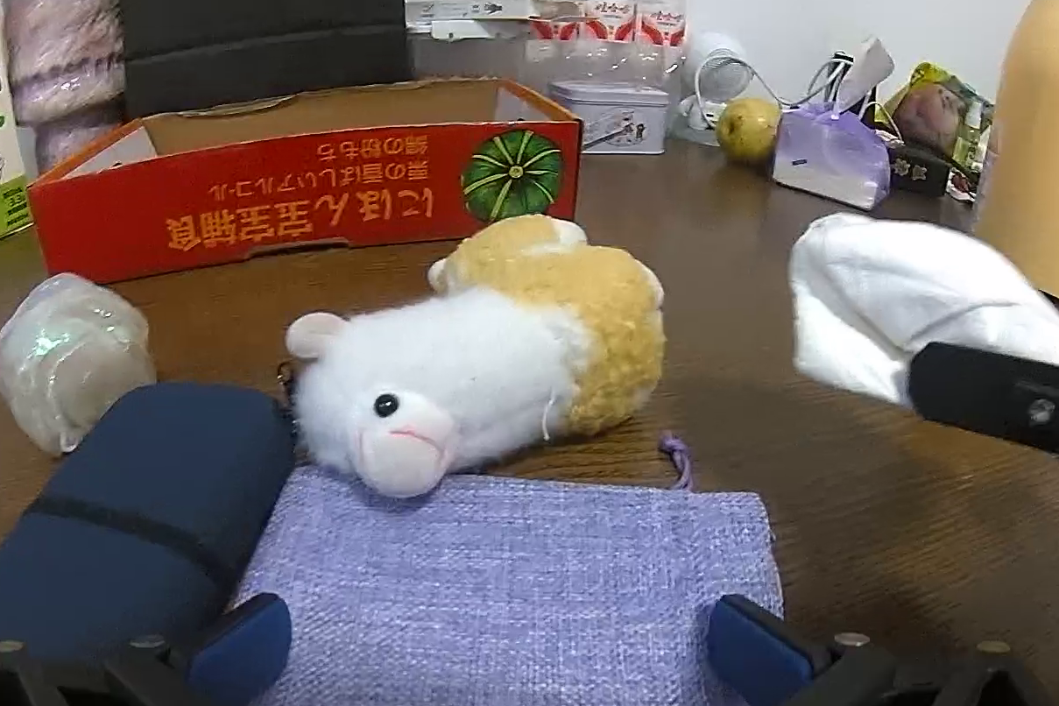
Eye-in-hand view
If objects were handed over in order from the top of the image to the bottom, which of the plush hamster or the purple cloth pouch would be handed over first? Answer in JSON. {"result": "the plush hamster"}
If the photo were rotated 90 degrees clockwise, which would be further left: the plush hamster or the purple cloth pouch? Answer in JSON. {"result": "the purple cloth pouch"}
